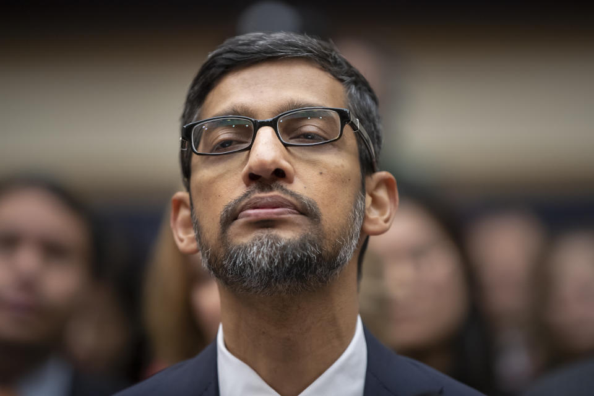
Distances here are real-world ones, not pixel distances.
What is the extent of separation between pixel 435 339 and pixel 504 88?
215 inches

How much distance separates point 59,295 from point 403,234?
2.14m

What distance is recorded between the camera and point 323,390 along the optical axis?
279cm

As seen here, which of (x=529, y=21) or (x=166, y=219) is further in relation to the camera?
(x=529, y=21)

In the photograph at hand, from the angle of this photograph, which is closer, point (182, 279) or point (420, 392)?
point (420, 392)

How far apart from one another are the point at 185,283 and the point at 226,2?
5.20 metres

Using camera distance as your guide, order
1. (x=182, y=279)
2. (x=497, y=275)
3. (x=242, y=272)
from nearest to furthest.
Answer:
(x=242, y=272), (x=182, y=279), (x=497, y=275)

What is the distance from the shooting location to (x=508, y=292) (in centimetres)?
561

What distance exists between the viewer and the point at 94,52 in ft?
28.3

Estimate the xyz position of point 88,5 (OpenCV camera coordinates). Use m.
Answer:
(-2.59, -2.39, 8.45)

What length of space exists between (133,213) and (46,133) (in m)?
1.73

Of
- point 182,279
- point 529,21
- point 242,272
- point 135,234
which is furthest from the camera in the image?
point 529,21

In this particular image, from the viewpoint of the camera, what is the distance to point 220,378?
2.91 m

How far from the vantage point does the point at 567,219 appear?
8.09 metres

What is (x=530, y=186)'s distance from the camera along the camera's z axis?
8492 mm

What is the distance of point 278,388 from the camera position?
9.30ft

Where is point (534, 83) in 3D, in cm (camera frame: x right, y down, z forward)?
(304, -147, 875)

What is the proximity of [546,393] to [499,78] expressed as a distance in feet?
20.2

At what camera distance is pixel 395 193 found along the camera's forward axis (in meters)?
3.24

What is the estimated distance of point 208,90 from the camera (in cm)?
314

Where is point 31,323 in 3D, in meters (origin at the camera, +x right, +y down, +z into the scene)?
(-1.54, 0.73, 3.96)

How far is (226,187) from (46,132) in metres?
6.37

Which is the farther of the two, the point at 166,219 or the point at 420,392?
the point at 166,219
